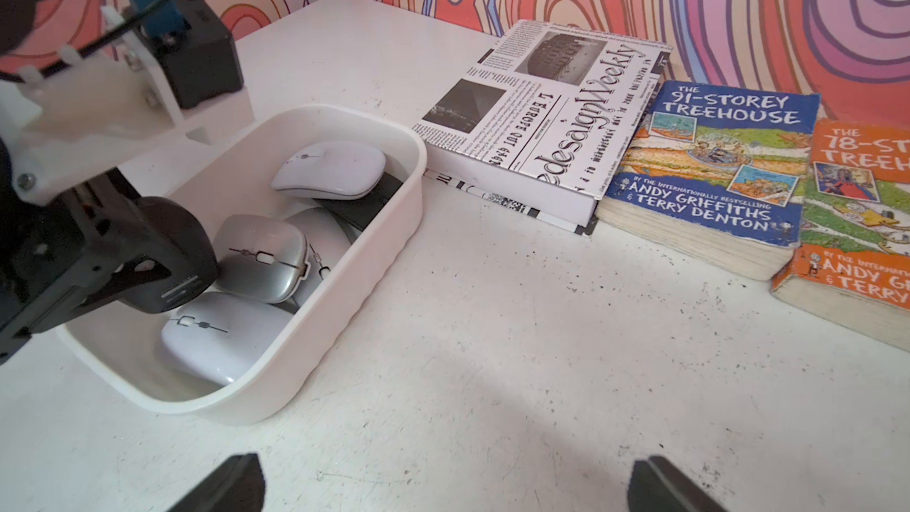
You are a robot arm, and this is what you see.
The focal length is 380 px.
Listing the white plastic computer mouse near 333,170 and the black-and-white newspaper near 545,106 by position from left to right, someone accidentally reversed the order. Which ended up last, the white plastic computer mouse near 333,170 or the black-and-white newspaper near 545,106?
A) the black-and-white newspaper
B) the white plastic computer mouse
=> B
If the black-and-white newspaper near 545,106 and the white plastic computer mouse near 333,170 exchange spots in this image, where does the black-and-white newspaper near 545,106 sit relative to the white plastic computer mouse near 333,170, left or right?
A) left
B) right
=> A
